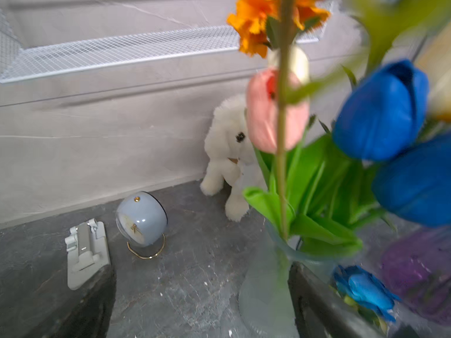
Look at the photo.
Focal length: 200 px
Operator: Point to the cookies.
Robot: Cookies not found.
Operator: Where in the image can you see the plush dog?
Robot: [228, 155]
